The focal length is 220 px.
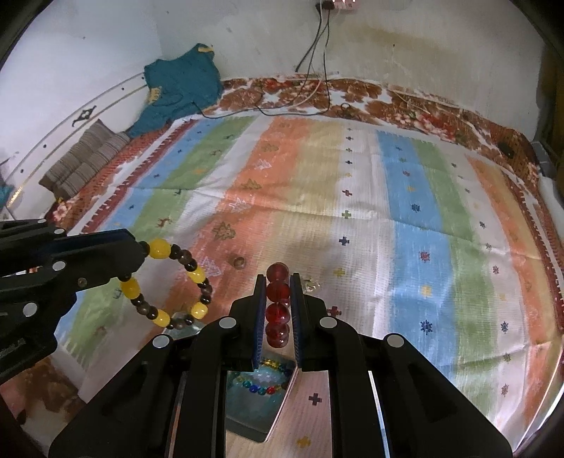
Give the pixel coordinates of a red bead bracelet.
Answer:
(277, 307)

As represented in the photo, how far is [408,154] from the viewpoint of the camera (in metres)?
0.477

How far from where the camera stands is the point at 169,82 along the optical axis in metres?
0.749

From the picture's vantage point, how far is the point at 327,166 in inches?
17.54

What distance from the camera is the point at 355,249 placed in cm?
31.1

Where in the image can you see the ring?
(239, 261)

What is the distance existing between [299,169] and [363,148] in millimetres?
192

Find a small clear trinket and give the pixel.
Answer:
[310,284]

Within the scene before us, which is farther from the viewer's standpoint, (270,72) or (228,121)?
(270,72)

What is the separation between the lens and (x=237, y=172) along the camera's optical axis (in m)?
0.451

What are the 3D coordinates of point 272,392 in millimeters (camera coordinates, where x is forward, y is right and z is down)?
(189, -10, 179)

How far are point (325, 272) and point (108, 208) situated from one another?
1.723 ft

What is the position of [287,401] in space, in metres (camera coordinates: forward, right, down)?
(0.183, 0.007, 0.189)

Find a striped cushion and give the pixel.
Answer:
(85,158)

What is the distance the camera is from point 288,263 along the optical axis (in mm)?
309

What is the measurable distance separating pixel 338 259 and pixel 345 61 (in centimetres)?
88.3

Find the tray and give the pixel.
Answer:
[254,416]

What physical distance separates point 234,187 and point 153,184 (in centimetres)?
22.2

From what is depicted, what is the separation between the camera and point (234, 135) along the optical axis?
22.15 inches

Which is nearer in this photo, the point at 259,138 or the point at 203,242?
the point at 203,242

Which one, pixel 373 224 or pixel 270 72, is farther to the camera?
pixel 270 72

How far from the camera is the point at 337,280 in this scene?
28.3cm
